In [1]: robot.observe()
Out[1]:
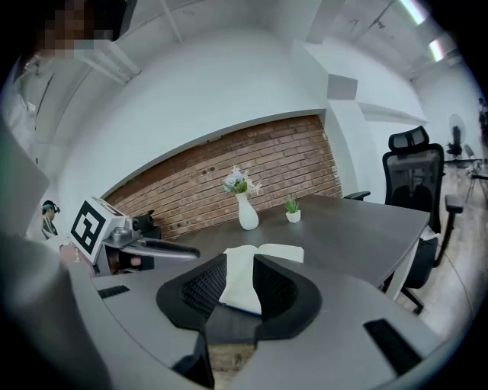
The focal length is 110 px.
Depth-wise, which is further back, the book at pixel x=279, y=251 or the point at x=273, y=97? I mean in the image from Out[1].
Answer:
point at x=273, y=97
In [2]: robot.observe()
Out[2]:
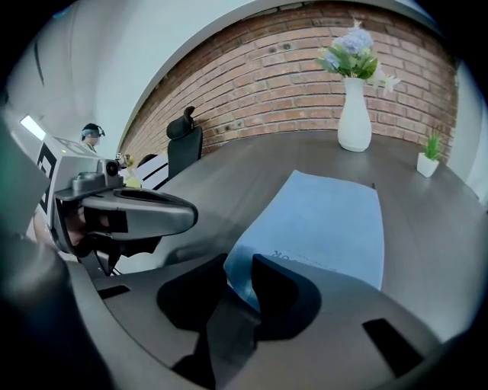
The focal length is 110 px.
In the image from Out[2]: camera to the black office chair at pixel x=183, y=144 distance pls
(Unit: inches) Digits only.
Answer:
25.8
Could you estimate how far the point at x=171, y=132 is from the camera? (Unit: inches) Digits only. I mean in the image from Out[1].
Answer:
29.6
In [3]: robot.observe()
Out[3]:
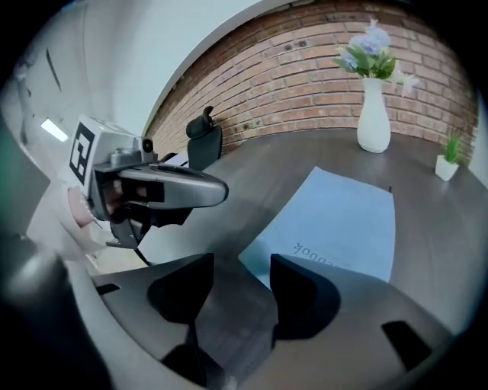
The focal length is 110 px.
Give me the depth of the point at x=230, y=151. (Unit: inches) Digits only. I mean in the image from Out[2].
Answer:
20.0
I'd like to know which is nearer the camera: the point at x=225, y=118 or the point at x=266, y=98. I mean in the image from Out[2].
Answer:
point at x=266, y=98
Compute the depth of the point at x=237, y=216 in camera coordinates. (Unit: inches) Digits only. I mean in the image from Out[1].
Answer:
36.5
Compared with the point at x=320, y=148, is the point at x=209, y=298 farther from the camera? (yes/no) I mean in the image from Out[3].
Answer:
No.
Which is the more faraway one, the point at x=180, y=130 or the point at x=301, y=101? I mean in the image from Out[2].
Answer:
point at x=180, y=130
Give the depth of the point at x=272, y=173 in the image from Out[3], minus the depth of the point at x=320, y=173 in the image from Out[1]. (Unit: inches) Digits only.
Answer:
-23.4
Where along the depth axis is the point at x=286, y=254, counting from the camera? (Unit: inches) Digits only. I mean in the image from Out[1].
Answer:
11.7
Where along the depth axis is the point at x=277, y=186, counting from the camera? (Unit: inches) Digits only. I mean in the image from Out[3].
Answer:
9.3
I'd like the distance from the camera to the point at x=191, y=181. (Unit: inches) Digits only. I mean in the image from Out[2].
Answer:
13.6
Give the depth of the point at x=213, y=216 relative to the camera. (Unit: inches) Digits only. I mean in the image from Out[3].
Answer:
9.1
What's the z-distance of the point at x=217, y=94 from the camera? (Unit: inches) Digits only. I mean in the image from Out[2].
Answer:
22.3
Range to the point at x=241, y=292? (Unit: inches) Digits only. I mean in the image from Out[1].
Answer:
8.2
